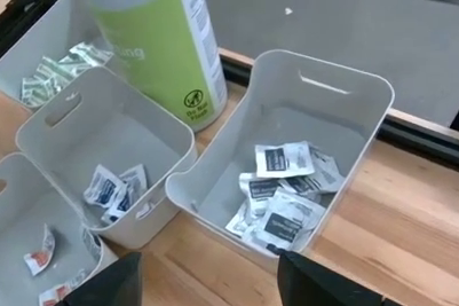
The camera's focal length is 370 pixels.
<question>Estimate the left/right move needed to align the gripper with the white packet located at <282, 161>.
A: 95 mm to the left
B: 95 mm to the right</question>
<answer>B</answer>
<question>Estimate depth: the white packet located at <282, 161>.
A: 386 mm
B: 781 mm
C: 1583 mm</question>
<answer>A</answer>
